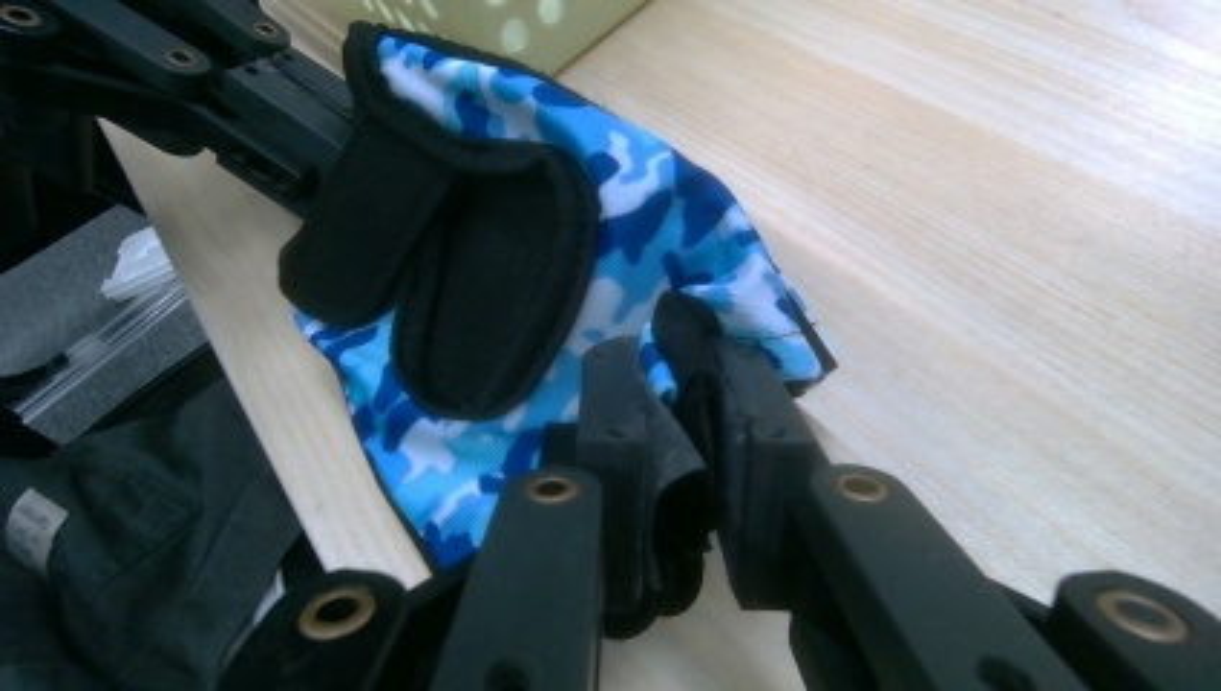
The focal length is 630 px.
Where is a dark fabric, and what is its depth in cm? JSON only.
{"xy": [467, 208], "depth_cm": 13.1}
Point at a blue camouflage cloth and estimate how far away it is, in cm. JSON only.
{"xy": [433, 473], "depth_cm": 13.7}
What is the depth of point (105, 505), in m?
0.27
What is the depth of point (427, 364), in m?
0.14
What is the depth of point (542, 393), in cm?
12.1
